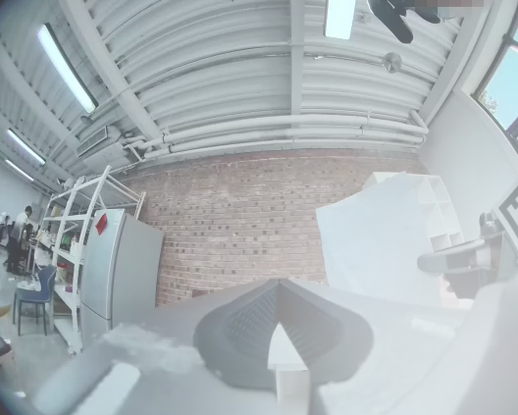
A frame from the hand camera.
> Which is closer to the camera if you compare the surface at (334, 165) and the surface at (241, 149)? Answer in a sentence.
Pretty sure it's the surface at (334, 165).
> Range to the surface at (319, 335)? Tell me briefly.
Around 0.06 m.
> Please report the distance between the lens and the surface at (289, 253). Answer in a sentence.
I'd estimate 1.22 m.
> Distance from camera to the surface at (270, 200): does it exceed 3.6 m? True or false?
false
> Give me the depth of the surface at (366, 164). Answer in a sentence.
I'd estimate 1.45 m.
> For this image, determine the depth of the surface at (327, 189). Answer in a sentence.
I'd estimate 1.40 m.
